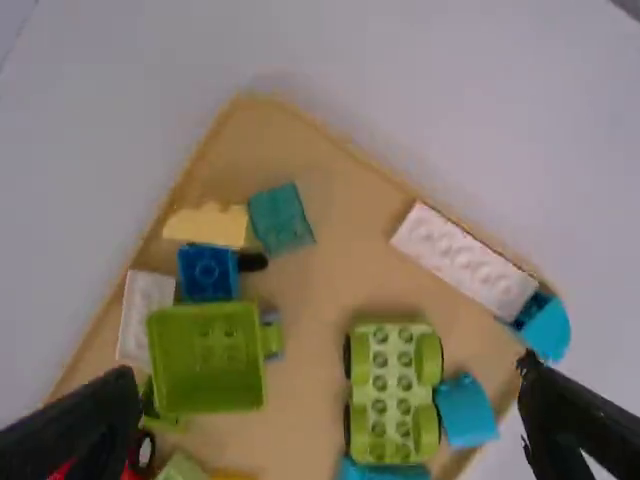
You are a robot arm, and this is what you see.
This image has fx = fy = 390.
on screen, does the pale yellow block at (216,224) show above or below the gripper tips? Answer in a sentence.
The pale yellow block at (216,224) appears above the gripper tips in the photo.
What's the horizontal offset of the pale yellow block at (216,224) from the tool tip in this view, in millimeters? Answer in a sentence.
In the left-right direction, the pale yellow block at (216,224) is displaced from the claw by 66 millimeters left.
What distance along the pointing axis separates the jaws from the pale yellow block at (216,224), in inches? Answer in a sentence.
Projected onto the approach axis, the distance from the fingertips to the pale yellow block at (216,224) comes to 5.6 inches.
